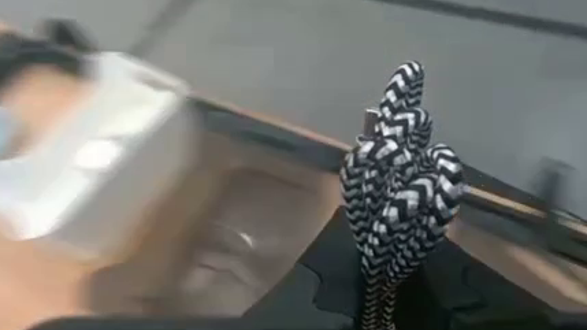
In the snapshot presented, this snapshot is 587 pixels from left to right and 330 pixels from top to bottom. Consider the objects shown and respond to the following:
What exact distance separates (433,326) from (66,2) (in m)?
2.73

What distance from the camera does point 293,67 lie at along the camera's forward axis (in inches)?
69.89

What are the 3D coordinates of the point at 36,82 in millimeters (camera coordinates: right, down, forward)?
(-342, -109, 606)

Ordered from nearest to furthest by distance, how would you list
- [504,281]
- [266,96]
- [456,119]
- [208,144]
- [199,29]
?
[504,281]
[208,144]
[456,119]
[266,96]
[199,29]

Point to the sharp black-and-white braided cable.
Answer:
[397, 173]

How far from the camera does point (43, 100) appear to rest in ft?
1.92

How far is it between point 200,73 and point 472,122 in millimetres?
1094

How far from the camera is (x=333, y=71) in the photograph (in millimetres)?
1723

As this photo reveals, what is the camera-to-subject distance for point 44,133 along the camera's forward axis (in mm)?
554

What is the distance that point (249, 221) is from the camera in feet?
1.43

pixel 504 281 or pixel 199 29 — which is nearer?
pixel 504 281

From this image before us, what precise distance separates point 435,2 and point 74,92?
1.59 m

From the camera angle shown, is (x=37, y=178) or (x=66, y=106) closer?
(x=37, y=178)

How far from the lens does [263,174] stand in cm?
46.0

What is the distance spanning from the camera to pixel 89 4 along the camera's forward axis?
2310 millimetres

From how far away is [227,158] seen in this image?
18.94 inches

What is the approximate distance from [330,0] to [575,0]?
980 millimetres

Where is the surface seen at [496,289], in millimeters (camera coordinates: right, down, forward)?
(30, 18, 65)
